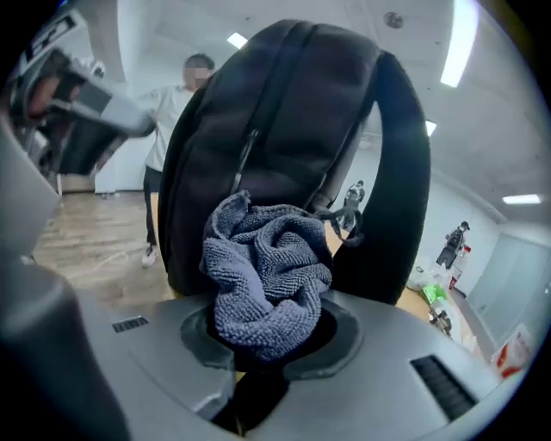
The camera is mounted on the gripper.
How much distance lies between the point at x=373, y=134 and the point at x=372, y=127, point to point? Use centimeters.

20 cm

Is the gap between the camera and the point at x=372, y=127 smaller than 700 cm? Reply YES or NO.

YES

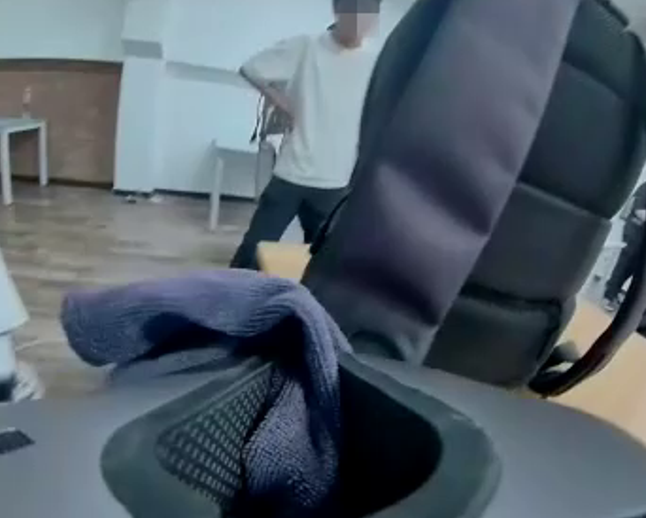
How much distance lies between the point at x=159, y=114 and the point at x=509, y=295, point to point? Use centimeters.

331 cm

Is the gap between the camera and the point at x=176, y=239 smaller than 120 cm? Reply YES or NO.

NO

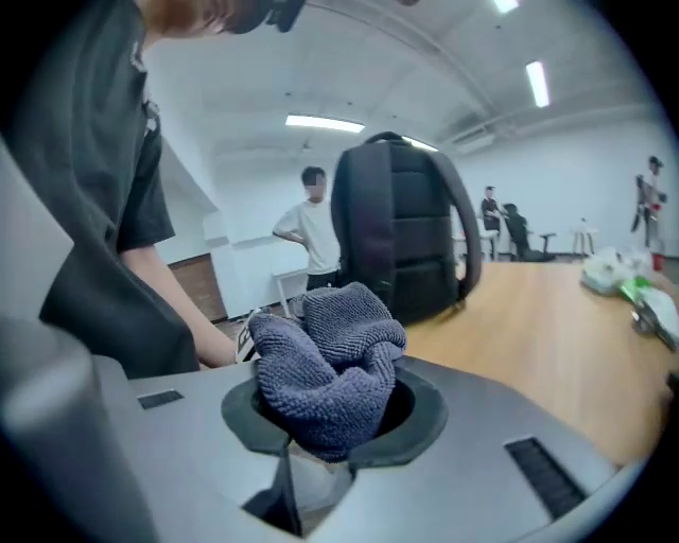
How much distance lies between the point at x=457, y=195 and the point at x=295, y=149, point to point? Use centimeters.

372 cm

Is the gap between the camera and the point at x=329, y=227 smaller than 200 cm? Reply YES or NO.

YES

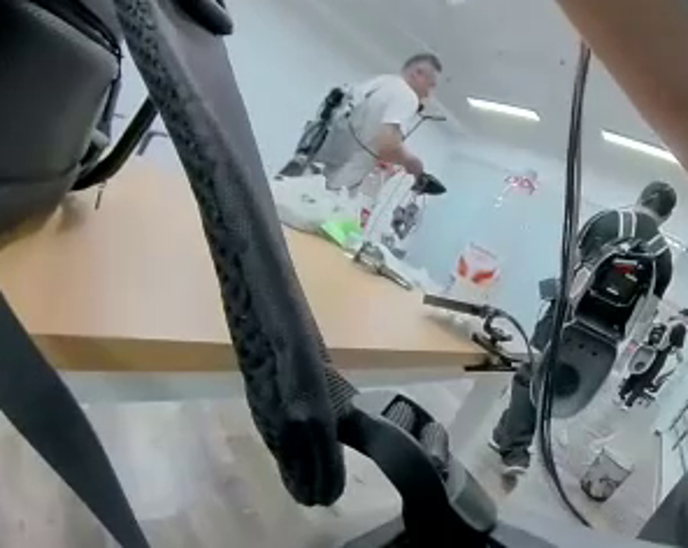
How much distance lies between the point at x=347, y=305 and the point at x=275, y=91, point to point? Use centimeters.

480 cm

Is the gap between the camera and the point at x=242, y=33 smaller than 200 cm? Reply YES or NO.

NO

